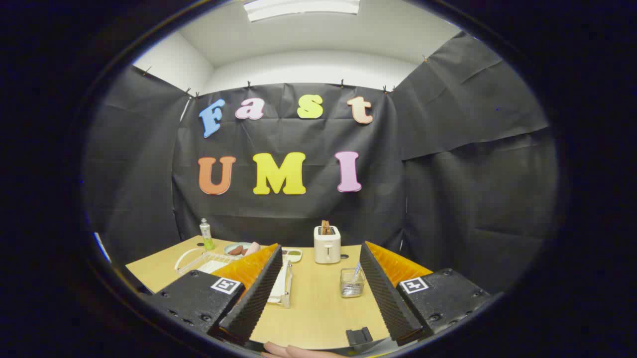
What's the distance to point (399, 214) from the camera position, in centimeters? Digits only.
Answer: 104.1
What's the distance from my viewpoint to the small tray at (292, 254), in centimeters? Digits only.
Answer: 73.3
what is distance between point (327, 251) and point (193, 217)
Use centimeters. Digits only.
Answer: 101.2
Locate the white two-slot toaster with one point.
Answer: (327, 244)
